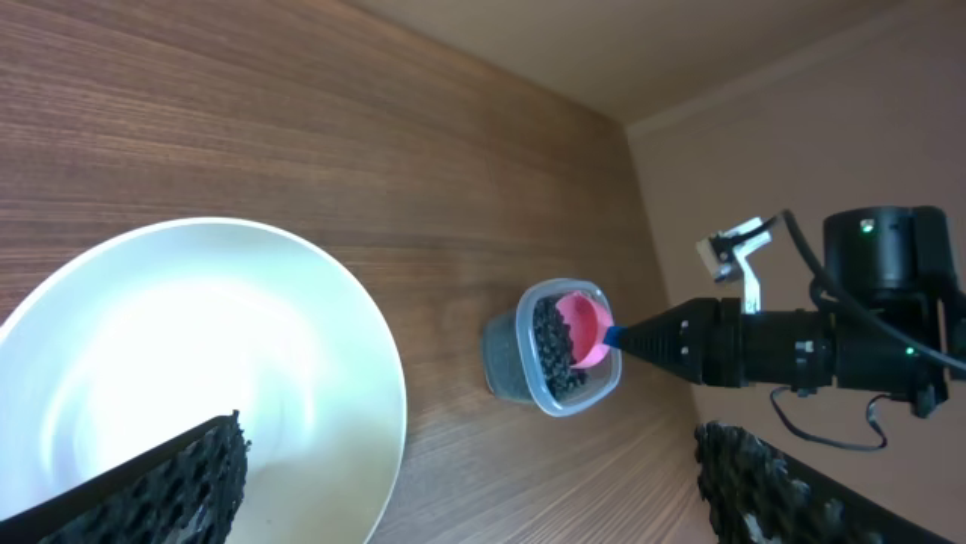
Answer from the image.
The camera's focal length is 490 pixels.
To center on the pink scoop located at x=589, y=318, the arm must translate right.
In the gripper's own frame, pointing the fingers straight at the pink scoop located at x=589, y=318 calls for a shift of 10.1 centimetres right and 17.4 centimetres down.
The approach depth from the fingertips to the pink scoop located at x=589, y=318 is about 33.6 centimetres.
